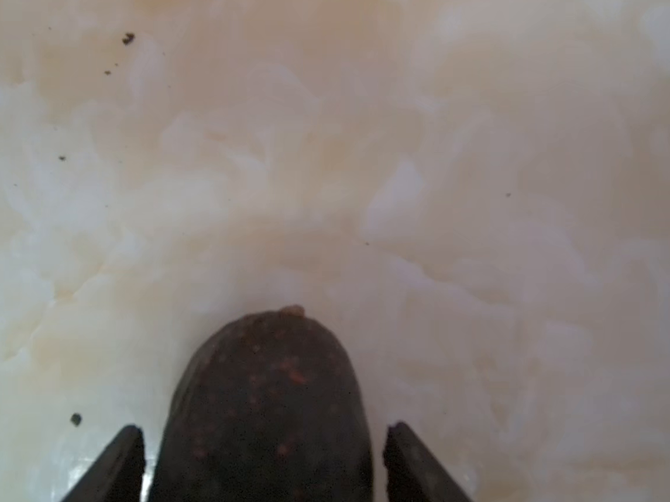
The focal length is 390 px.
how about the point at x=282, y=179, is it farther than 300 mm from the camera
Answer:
no
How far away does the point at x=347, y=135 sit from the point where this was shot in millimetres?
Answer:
116 mm
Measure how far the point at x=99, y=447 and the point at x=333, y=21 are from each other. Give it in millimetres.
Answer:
137 mm
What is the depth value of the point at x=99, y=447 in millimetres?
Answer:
108 mm
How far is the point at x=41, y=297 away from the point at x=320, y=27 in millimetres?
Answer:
114 mm
